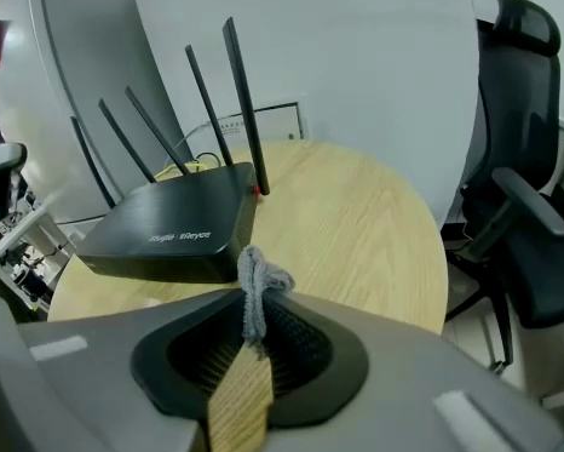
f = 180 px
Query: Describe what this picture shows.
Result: A gripper's wooden-tipped part and a small grey cloth are in front of a round light-wood table holding a black device with several upright antennas, with a black office chair to the right.
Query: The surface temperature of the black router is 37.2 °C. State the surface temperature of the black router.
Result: The surface temperature of the black router is 37.2 °C.
Query: Tell me the distance from the viewpoint to the small grey cloth at (257, 275).
Result: About 4.3 inches.
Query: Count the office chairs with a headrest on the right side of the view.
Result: One
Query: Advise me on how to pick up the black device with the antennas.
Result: Hold its body, not the antennas, and mind the cables.
